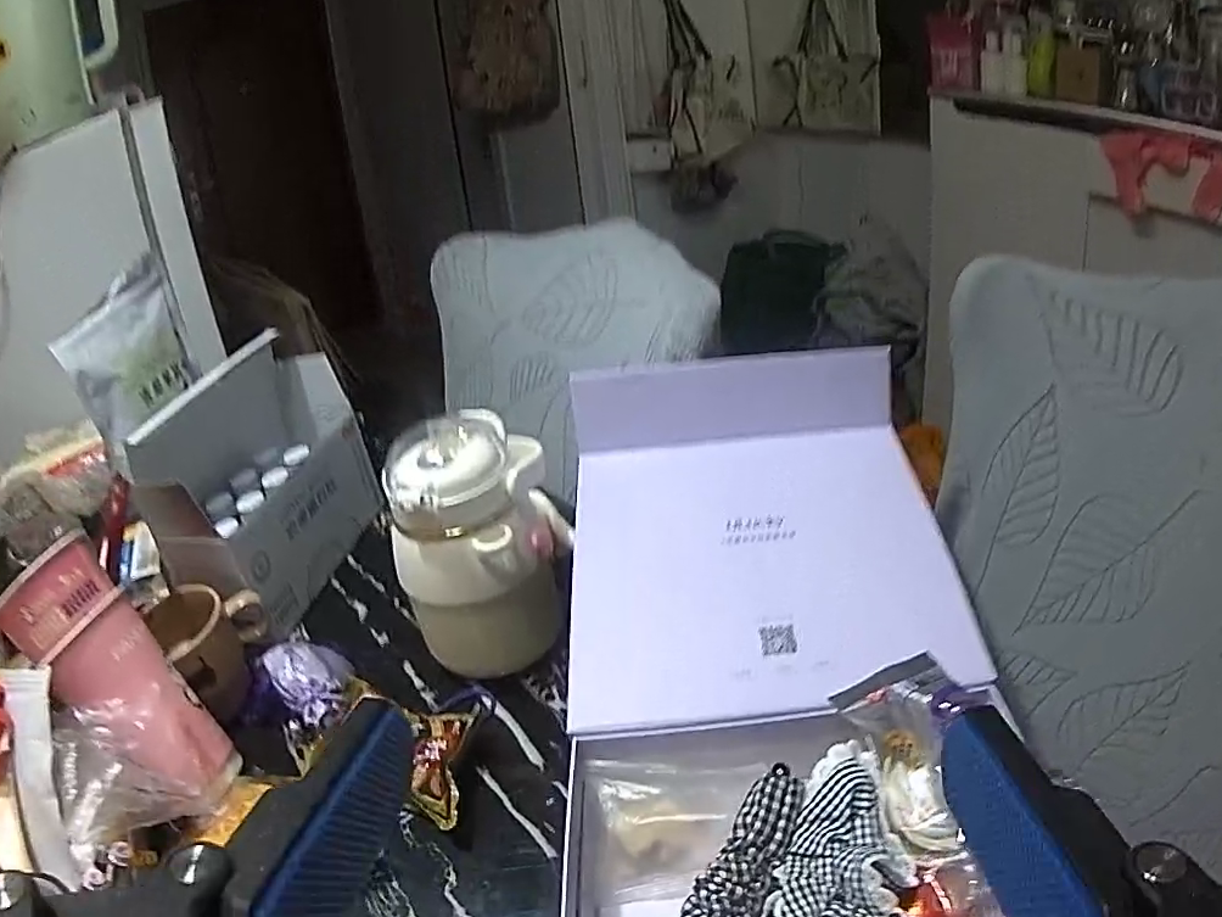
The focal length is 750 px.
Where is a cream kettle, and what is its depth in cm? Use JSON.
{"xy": [460, 484], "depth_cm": 41.0}
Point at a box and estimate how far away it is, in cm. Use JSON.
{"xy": [257, 401], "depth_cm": 58.3}
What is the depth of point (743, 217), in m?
2.161
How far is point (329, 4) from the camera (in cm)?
279.5
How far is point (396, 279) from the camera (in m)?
3.570
